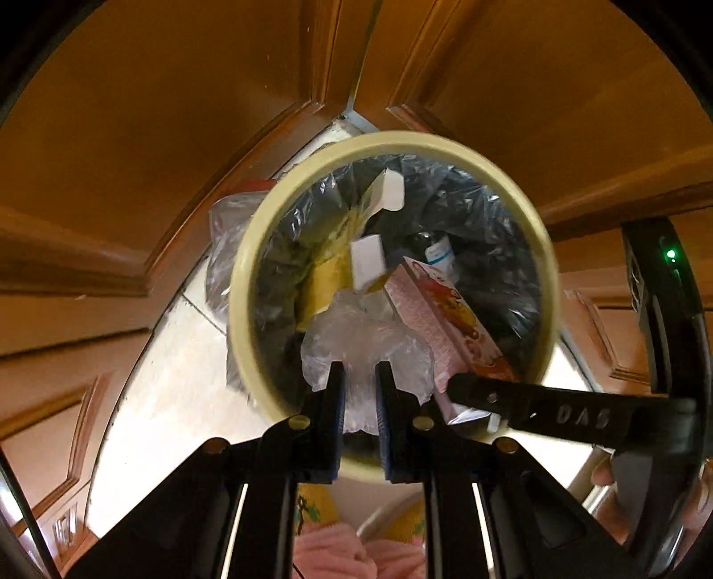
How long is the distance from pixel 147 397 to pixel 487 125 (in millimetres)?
599

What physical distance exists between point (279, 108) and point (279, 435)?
27.0cm

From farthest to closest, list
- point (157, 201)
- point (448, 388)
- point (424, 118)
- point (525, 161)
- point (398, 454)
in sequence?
1. point (424, 118)
2. point (525, 161)
3. point (157, 201)
4. point (448, 388)
5. point (398, 454)

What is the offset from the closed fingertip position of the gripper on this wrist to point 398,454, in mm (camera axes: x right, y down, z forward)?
(12, 7, -64)

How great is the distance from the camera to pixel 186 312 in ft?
1.143

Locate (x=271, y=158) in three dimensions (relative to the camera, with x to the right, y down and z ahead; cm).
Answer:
(-9.6, -16.7, 27.9)

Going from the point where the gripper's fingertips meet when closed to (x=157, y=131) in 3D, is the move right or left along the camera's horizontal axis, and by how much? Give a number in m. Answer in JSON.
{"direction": "left", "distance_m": 0.123}

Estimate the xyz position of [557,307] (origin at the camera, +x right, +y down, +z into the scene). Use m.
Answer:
(0.160, 0.005, 0.175)

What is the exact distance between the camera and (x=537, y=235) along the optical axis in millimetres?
183

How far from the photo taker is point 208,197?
23.0cm

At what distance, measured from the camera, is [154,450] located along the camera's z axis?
336mm

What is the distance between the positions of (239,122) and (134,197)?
0.350ft

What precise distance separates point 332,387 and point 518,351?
0.156 metres

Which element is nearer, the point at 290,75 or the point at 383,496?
the point at 290,75

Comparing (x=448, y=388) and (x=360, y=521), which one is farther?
(x=360, y=521)

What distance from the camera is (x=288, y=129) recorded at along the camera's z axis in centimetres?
25.6

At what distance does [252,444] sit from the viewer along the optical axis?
0.068 metres

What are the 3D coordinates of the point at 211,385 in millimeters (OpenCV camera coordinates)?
(-212, 124, 357)

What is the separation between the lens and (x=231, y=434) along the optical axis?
0.361 m

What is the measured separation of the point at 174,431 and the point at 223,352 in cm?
17.8

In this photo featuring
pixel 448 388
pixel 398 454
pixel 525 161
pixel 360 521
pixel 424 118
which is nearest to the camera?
pixel 398 454

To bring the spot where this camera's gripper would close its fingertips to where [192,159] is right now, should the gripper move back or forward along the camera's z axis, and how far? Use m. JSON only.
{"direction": "forward", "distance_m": 0.038}

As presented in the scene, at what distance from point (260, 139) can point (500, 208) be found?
0.761 ft

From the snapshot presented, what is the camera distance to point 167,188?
0.543ft

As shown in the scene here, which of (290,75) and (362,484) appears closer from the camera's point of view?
(290,75)

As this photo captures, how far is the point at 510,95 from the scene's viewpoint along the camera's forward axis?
17.1 centimetres

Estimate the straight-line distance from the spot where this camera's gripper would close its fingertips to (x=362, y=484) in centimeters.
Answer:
37.2
